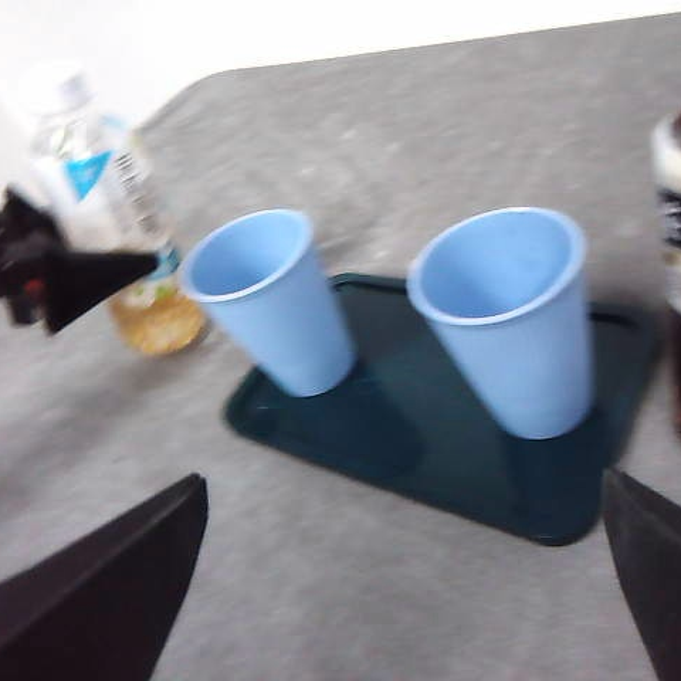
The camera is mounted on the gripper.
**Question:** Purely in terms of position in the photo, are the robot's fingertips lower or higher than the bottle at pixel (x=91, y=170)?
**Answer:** lower

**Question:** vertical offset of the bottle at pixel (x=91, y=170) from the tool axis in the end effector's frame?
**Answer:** 24 mm up

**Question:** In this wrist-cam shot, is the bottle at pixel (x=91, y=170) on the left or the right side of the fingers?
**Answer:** left

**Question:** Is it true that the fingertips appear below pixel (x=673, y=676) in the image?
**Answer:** no

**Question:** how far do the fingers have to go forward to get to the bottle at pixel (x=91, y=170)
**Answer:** 308 mm

